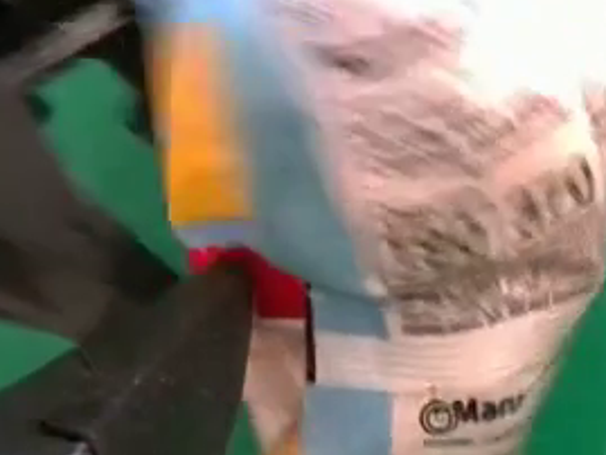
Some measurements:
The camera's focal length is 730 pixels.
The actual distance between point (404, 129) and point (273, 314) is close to 1.4 inches.
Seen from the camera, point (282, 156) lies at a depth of 3.8 inches.
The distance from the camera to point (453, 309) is 3.9 inches.
